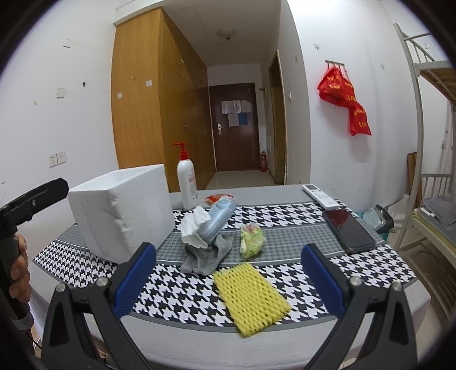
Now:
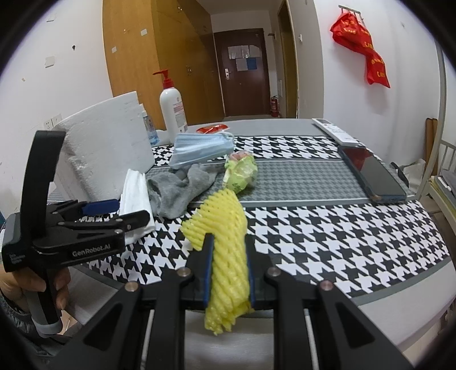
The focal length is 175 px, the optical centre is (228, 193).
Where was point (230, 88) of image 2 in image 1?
[222, 143]
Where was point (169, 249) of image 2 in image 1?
[209, 296]
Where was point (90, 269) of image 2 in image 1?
[138, 313]
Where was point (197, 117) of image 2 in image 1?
hidden
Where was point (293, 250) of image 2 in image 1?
[294, 291]
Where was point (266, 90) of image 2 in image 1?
[255, 146]
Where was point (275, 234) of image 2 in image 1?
[280, 282]
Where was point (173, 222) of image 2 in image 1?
[207, 277]
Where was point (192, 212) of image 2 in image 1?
[220, 270]
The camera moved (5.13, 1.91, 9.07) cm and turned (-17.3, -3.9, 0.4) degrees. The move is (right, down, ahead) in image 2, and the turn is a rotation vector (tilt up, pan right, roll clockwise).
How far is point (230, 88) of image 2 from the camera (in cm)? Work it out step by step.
Same point in image 1: (222, 143)
Lens distortion: too large to triangulate
Estimated depth ≈ 328.5 cm
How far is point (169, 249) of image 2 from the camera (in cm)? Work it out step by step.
Same point in image 1: (209, 296)
Lens distortion: too large to triangulate
Estimated depth ≈ 17.0 cm
